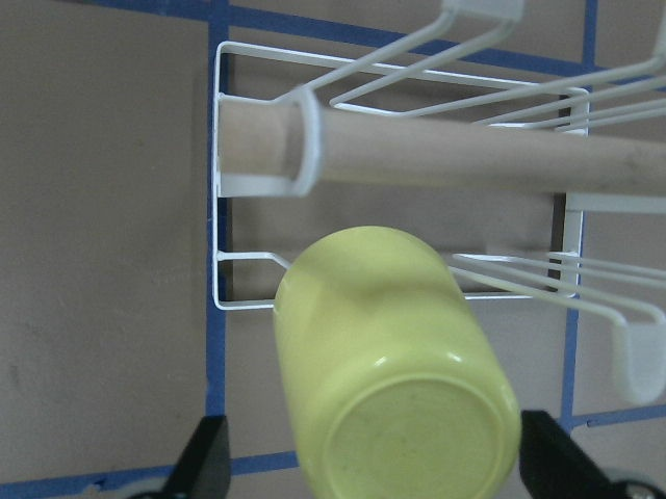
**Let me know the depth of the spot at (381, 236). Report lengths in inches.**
6.6 in.

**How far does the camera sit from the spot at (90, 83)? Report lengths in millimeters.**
227 mm.

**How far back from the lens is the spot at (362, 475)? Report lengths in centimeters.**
11.7 cm.

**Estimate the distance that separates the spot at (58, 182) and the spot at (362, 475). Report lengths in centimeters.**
19.5 cm.

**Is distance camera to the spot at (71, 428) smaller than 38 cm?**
Yes.

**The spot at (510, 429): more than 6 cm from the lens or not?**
Yes.

